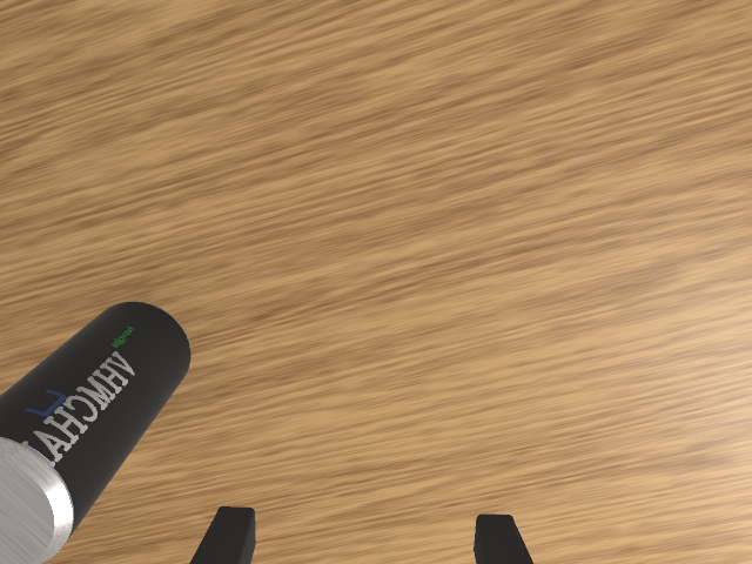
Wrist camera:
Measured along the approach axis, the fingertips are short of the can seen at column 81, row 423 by 9.9 centimetres.
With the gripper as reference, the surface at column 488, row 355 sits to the right.
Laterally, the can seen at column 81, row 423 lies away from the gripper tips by 10.4 centimetres to the left.
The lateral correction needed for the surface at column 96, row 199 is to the left.
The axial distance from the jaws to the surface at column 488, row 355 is 19.7 centimetres.
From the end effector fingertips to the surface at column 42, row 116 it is 26.6 centimetres.
